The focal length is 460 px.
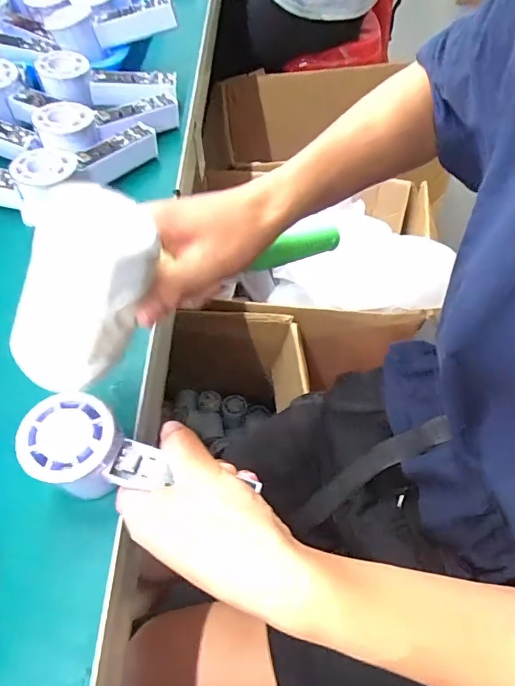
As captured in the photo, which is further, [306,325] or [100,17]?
[306,325]

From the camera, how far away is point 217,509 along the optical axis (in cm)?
25.1

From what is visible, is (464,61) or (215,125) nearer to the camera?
(464,61)

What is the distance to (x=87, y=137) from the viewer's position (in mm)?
472

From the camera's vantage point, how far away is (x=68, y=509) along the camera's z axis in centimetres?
32.9

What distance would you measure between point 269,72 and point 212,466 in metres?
1.254

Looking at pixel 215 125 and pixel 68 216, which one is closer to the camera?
pixel 68 216

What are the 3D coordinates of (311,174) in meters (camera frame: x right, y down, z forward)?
(0.039, -0.120, 0.330)

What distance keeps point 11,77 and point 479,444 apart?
603mm

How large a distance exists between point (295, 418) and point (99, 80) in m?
0.459

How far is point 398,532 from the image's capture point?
447mm

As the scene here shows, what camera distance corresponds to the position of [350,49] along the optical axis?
124.6 centimetres

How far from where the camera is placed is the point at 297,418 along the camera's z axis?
1.919 ft

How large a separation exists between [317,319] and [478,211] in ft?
1.574

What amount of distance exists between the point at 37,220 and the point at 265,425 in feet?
1.329

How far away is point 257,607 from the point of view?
0.751 ft

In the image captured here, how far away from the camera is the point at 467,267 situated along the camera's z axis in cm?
32.2

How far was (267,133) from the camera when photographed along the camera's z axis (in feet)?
4.689

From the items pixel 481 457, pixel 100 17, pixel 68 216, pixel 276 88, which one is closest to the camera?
pixel 68 216

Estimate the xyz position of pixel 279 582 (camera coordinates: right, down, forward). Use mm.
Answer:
(11, 120, 228)

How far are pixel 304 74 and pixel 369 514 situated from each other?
3.929ft

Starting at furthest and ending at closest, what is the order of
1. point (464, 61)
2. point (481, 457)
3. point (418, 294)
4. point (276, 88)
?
1. point (276, 88)
2. point (418, 294)
3. point (481, 457)
4. point (464, 61)

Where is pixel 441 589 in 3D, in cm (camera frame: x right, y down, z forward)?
(10.1, 13.5, 24.8)
